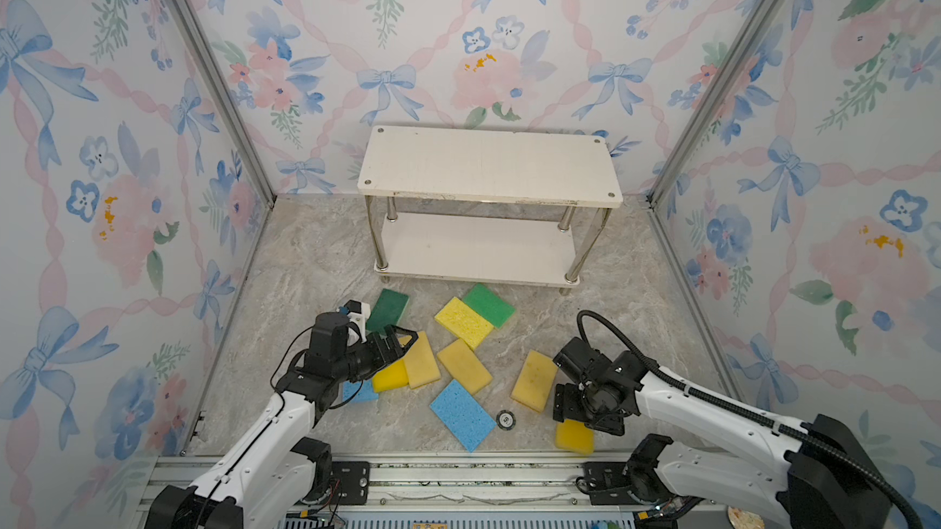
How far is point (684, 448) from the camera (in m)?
0.63
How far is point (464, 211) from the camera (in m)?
1.20
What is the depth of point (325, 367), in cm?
66.0
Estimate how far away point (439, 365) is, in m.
0.89
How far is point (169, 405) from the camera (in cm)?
81.4
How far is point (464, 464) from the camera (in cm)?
78.6
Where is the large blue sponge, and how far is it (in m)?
(465, 417), 0.810 m
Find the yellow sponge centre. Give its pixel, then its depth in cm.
(457, 358), 90.0 cm
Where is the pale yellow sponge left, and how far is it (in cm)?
(421, 367), 88.2 cm
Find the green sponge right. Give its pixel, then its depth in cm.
(498, 312), 96.5 cm
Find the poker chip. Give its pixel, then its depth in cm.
(506, 420), 83.0 cm
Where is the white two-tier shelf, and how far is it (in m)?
(437, 202), 1.219 m
